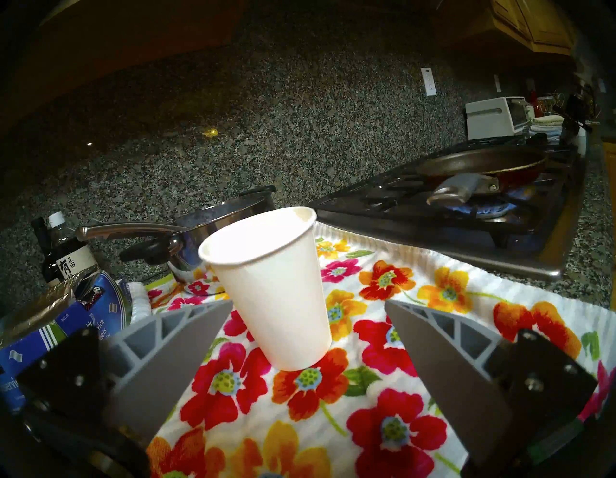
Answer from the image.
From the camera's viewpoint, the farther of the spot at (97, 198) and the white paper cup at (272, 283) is the spot at (97, 198).
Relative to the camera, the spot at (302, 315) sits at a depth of 0.151 m.
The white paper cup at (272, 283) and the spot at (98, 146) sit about 0.545 m from each other.
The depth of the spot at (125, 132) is 0.429 m.
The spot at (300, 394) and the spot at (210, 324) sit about 0.093 m from each other.
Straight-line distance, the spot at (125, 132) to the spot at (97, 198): 0.152 m.
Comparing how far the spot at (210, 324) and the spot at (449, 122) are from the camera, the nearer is the spot at (210, 324).
